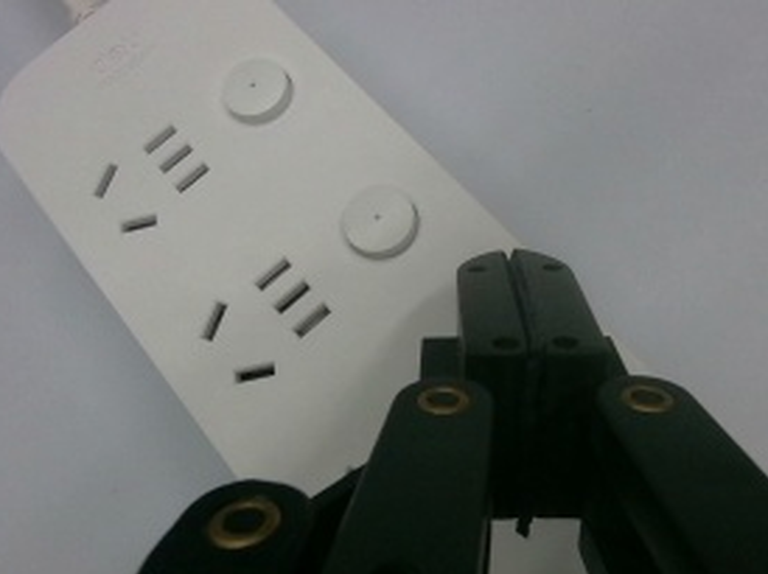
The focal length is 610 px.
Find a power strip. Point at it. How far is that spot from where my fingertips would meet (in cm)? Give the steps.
Where the fingertips would meet: pixel (522, 347), depth ≈ 11.2 cm
Power strip: pixel (267, 225), depth ≈ 12.1 cm
Forward = object depth − fingertip depth = 12.1 − 11.2 = 0.9 cm
Right of the fingertips ≈ -5.0 cm
Down from the fingertips ≈ -2.4 cm
Distance = √(forward² + right² + down²) = √(0.9² + (-5.0)² + (-2.4)²) = 5.6 cm
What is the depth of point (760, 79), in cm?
15.2
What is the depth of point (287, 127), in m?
0.126
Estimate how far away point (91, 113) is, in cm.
13.2
